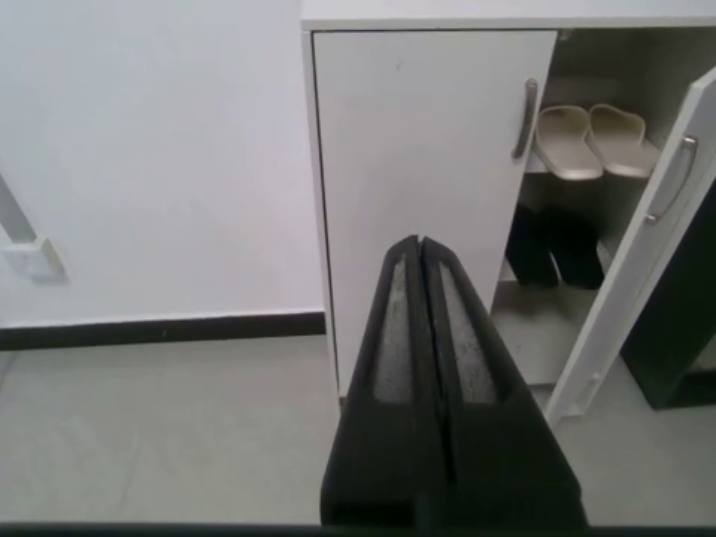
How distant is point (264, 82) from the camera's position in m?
0.726

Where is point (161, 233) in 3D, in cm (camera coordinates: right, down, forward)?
(-35.1, -6.3, 89.8)

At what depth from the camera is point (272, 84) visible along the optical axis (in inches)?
28.65

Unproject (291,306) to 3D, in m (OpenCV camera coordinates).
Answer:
(-0.138, 0.079, 1.038)

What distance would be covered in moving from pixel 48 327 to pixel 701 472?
1302 mm

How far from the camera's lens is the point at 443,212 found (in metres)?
0.574

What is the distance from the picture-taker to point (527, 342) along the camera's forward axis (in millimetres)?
902

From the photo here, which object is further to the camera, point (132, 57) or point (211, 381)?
point (211, 381)

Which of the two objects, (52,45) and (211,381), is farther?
(211,381)

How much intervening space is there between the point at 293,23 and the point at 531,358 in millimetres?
672

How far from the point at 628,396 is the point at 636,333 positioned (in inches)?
5.07

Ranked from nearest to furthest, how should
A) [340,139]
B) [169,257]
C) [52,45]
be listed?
[340,139], [52,45], [169,257]

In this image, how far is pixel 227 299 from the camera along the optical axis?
3.329 ft

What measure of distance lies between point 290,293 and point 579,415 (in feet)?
2.035

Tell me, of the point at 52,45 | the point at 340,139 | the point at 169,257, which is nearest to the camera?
the point at 340,139

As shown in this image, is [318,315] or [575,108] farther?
[318,315]

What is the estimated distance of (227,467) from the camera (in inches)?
34.58

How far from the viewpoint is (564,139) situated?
2.092ft

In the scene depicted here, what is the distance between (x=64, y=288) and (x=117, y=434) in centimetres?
29.9

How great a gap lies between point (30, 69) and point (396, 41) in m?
0.560

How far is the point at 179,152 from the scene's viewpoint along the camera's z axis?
796 mm

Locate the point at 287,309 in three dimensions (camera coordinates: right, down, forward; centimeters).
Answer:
(-14.8, 8.5, 104.2)

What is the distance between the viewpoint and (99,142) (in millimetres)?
779
